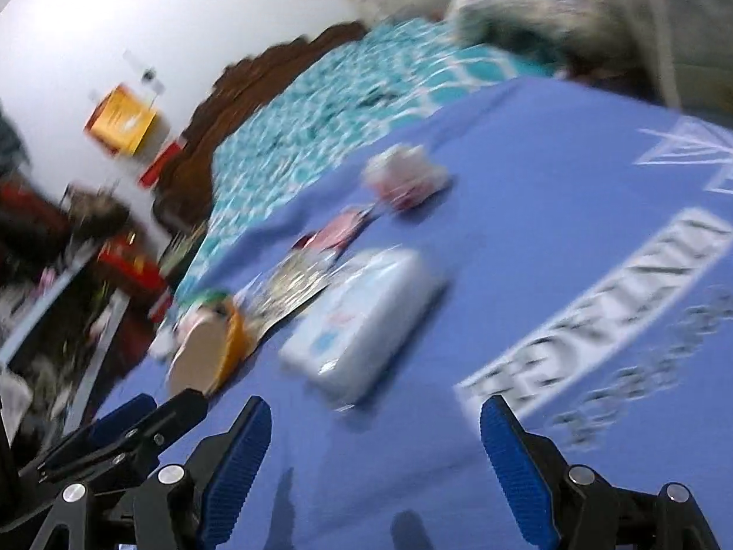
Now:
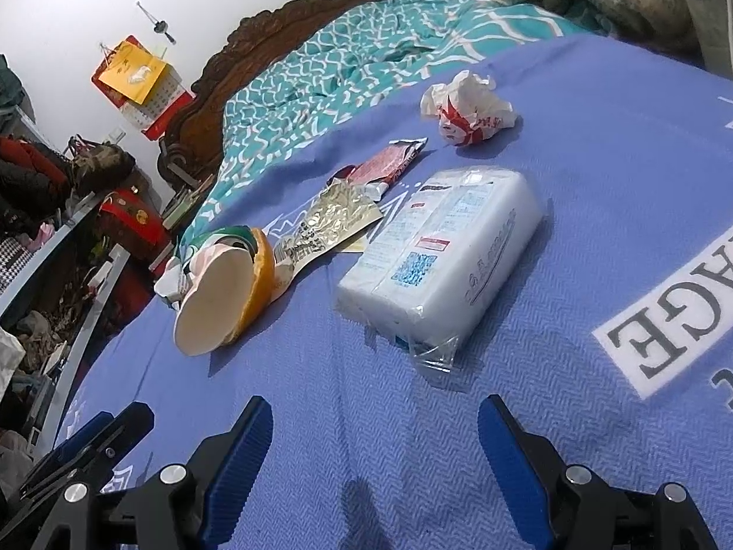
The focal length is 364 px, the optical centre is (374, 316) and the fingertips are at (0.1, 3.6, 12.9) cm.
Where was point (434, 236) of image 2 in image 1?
[344, 312]
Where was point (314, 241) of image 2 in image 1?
[276, 306]
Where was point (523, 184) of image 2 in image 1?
[415, 262]
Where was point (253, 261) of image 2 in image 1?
[228, 325]
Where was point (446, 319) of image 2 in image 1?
[347, 377]
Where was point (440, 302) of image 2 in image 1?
[341, 367]
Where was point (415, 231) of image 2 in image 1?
[333, 307]
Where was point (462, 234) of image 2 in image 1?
[362, 310]
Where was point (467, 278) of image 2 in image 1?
[363, 346]
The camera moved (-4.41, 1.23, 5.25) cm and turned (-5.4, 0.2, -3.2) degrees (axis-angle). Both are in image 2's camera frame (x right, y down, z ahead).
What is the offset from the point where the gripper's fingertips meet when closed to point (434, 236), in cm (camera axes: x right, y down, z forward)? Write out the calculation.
Same point in image 1: (344, 312)
Lens distortion: small
With the camera's turn undone = (344, 312) rotated by (5.4, -0.2, 3.2) degrees = (344, 276)
Shift in x = 344 - 434 = -90 px
Pixels from centre = 344 - 374 = -30 px
Depth = (focal length * move right - pixels from centre * move ahead) / shift = (364 * (-4.41) - (-30) * 5.25) / (-90) = (-1605.24 - (-157.5)) / (-90) = -1447.74 / (-90) = 16.1 cm
Right of the camera: about 2.8 cm
Down from the camera: about -3.6 cm
From the fingertips = (right, down, depth) - fingertips = (2.8, -3.6, 16.1) - (0.1, 3.6, 12.9) = (2.7, -7.2, 3.2) cm
Between the fingers? no
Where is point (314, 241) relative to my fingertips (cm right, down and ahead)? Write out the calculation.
Same point in image 1: (276, 306)
Lens distortion: small
With the camera's turn undone = (276, 306) rotated by (5.4, -0.2, 3.2) degrees = (276, 266)
Shift in x = 276 - 314 = -38 px
Pixels from centre = 276 - 374 = -98 px
Depth = (focal length * move right - pixels from centre * move ahead) / shift = (364 * (-4.41) - (-98) * 5.25) / (-38) = (-1605.24 - (-514.5)) / (-38) = -1090.74 / (-38) = 28.7 cm
Right of the camera: about -4.9 cm
Down from the camera: about -6.1 cm
From the fingertips = (right, down, depth) - fingertips = (-4.9, -6.1, 28.7) - (0.1, 3.6, 12.9) = (-5.0, -9.7, 15.8) cm
Between the fingers? no
